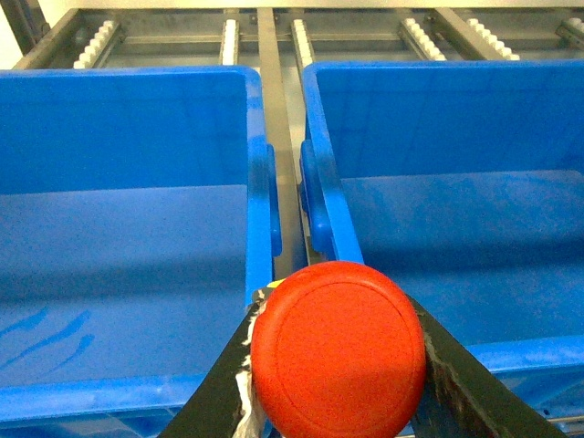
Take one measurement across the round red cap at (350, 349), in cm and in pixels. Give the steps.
Real span ~ 3.4 cm
Edge pixels: (251, 349), (423, 349)
Apparent span = 423 - 251 = 172 px
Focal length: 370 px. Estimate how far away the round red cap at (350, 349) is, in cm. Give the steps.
Depth = focal length * real span / apparent span = 370 * 3.4 / 172 = 7.3 cm
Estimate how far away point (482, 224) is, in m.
0.46
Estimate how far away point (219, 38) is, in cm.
90.1
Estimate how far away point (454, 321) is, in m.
0.38
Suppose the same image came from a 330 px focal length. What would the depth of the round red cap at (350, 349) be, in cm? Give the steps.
Depth = focal length * real span / apparent span = 330 * 3.4 / 172 = 6.5 cm
